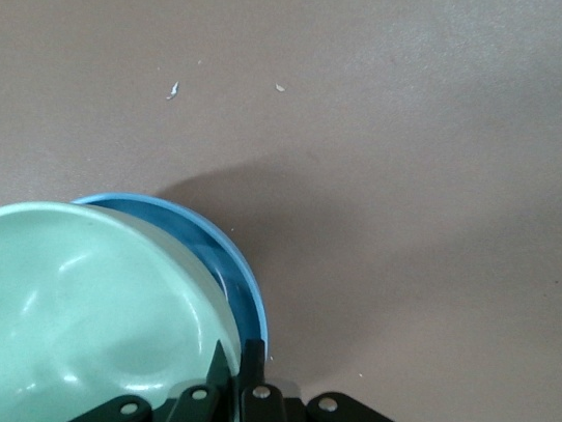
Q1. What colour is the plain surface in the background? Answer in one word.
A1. Beige

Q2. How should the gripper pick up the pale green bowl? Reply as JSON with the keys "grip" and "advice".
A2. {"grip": "rim", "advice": "Pinch the rim gently and lift slowly so the blue bowl isn't dragged along."}

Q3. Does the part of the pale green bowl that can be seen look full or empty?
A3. It looks empty

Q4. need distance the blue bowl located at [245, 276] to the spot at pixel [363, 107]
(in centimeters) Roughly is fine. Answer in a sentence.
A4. I'd say 11 cm.

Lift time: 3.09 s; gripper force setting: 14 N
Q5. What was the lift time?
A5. 3.09 s

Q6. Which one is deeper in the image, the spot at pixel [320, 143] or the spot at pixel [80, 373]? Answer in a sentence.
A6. The spot at pixel [320, 143] is farther.

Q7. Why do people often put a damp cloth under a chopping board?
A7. It stops the board from sliding around while they cut.

